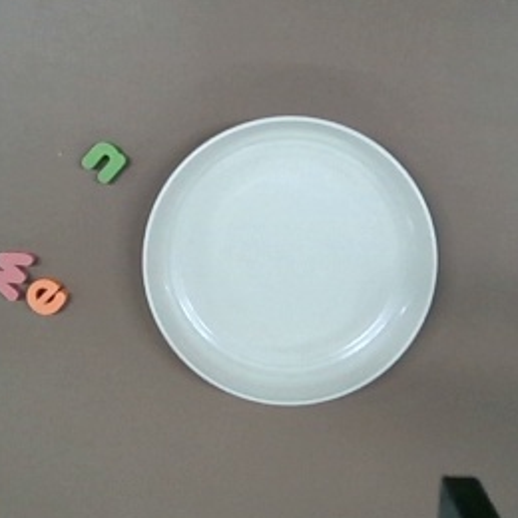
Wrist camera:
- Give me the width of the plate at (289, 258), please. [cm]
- 19.7 cm
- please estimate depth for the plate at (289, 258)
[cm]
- 53.7 cm
